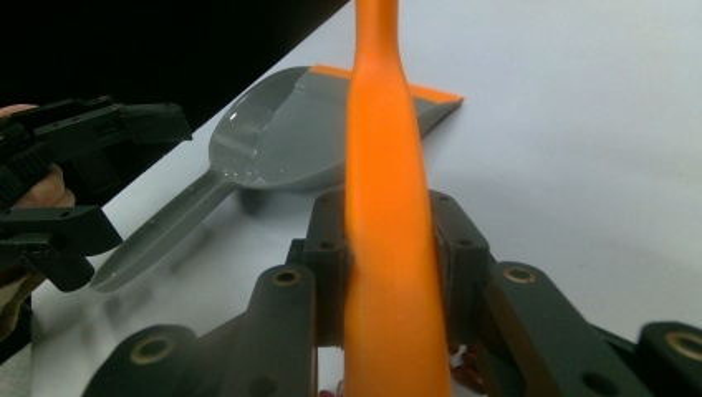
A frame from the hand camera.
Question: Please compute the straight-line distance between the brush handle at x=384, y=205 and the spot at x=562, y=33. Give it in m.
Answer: 0.240

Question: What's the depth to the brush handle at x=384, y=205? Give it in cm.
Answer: 8.6

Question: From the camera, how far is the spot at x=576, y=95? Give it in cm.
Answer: 20.7

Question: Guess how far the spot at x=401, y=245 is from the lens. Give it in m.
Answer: 0.082

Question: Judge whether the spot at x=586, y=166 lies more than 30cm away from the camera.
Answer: no

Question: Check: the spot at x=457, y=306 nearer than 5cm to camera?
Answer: no

